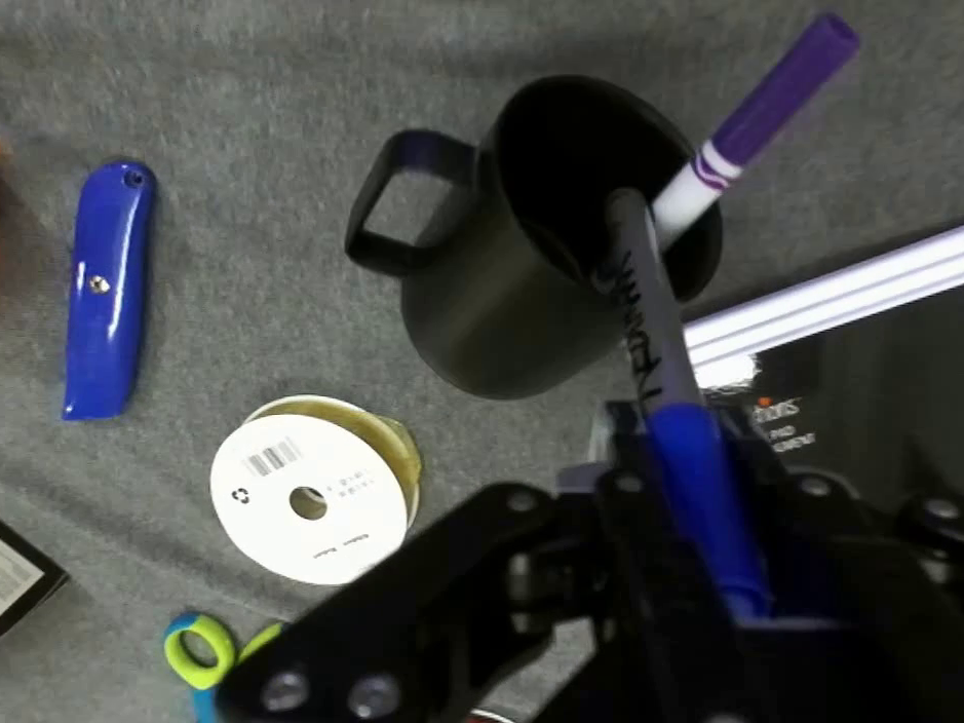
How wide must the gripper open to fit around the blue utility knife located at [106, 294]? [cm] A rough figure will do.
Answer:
3cm
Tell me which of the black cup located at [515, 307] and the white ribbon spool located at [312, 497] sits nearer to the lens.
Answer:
the black cup
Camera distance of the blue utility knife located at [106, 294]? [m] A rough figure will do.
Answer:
0.35m
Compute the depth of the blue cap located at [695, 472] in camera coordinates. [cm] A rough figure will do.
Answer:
14cm
